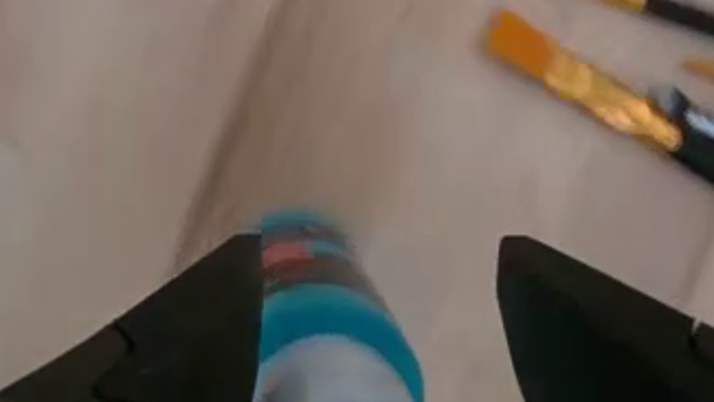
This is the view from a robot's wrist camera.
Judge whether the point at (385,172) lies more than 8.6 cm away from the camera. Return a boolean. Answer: True
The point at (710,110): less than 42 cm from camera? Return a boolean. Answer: True
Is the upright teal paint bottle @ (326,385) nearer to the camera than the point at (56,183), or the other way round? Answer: upright teal paint bottle @ (326,385)
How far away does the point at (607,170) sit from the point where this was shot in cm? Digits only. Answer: 19.6
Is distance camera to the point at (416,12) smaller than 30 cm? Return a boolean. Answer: True
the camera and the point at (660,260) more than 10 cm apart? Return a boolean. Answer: True
